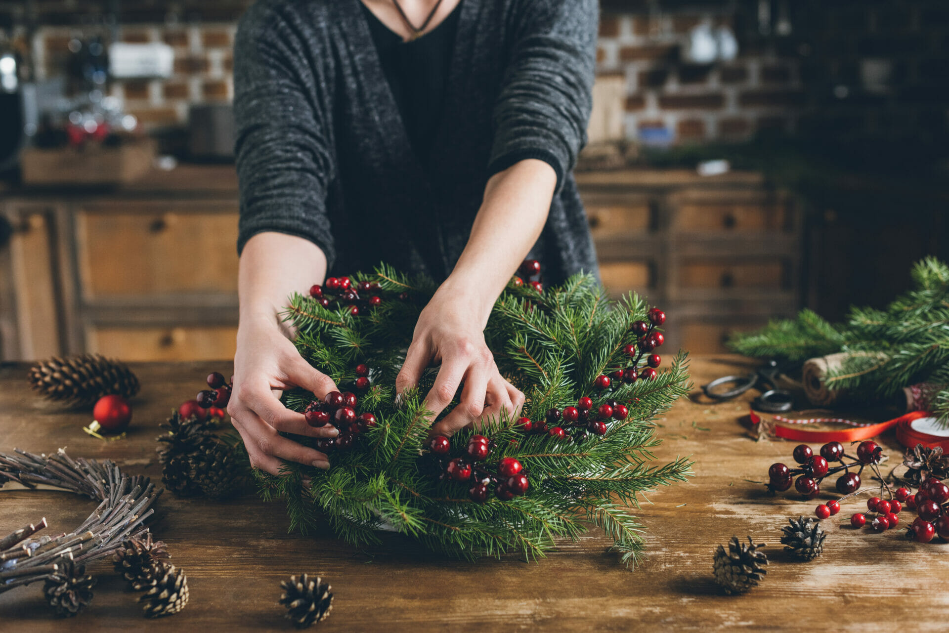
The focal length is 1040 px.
Can you tell how far the cabinet drawer located at x=155, y=251 is from the camera?
[a] 49.7 in [b] 184.2 in [c] 95.7 in [d] 354.5 in
[c] 95.7 in
Need the closer of the scissors and the point at x=20, y=214 to the camera.
[a] the point at x=20, y=214 [b] the scissors
[b] the scissors
Report the depth value at the berry sprig located at x=479, y=469.
[a] 33.1 in [b] 60.3 in [c] 18.2 in
[a] 33.1 in
Estimate the distance between the camera and the evergreen wreath located at x=536, y=364.
[a] 67.4 in [b] 10.8 in [c] 36.6 in [d] 19.9 in
[c] 36.6 in
